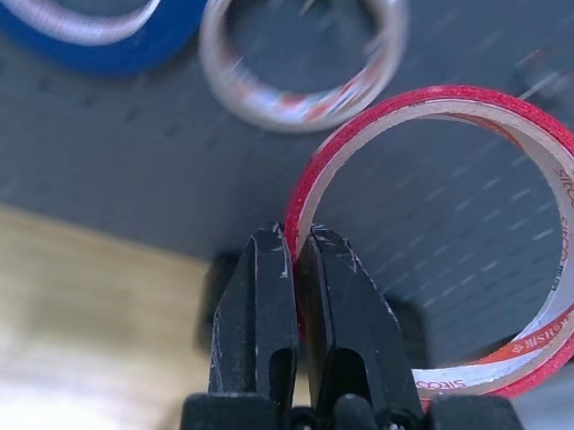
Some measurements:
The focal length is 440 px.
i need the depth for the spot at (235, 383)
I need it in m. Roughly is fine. About 0.08 m.
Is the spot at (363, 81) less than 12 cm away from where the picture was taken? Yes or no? No.
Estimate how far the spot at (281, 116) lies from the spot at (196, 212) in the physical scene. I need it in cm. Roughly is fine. About 12 cm.
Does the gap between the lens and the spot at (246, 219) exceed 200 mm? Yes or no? Yes.
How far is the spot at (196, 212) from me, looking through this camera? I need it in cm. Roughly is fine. About 33 cm.
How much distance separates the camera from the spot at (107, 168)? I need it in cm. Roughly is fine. About 30 cm.
